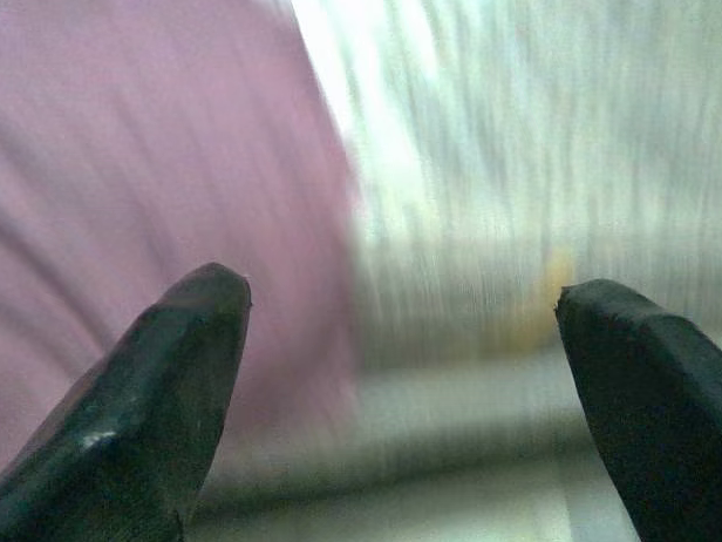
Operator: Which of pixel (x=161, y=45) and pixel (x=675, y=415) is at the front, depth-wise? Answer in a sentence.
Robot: Pixel (x=675, y=415) is closer.
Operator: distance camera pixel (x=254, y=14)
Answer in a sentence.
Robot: It's about 24.4 cm away.
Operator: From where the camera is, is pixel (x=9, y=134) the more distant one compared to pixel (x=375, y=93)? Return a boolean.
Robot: false
